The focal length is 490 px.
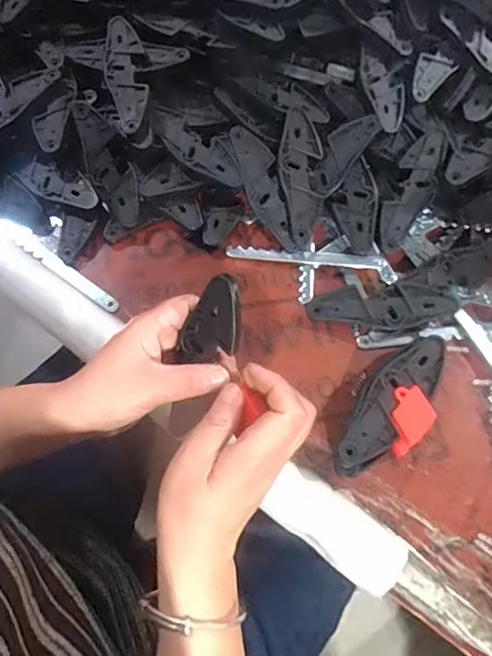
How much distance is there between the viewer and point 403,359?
41.0cm

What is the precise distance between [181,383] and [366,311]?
0.620 ft

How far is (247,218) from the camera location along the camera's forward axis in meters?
0.473

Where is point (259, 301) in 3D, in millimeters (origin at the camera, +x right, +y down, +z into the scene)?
(12, -26, 453)

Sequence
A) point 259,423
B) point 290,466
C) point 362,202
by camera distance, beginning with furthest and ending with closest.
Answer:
point 362,202 > point 290,466 > point 259,423

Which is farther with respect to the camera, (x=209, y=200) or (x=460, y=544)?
(x=209, y=200)

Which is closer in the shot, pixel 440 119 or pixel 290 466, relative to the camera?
pixel 290 466

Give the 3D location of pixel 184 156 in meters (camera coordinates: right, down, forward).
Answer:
(-0.057, -0.161, 0.439)

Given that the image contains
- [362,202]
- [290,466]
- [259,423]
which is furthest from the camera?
[362,202]

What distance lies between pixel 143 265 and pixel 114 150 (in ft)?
0.370

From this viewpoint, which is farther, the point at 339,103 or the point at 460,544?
the point at 339,103

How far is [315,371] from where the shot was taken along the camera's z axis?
441mm

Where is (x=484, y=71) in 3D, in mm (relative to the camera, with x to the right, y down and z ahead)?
(233, -251, 462)

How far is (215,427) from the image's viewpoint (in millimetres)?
320

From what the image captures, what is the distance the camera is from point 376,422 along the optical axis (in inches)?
15.71

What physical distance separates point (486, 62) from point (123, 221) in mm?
386

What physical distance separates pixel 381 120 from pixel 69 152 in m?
0.295

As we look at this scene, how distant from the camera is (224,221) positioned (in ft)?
1.512

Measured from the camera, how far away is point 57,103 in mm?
431

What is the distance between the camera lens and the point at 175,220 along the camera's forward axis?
0.456 metres

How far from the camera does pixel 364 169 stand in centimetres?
44.5

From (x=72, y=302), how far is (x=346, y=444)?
0.262 metres

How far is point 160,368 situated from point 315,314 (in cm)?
16.7
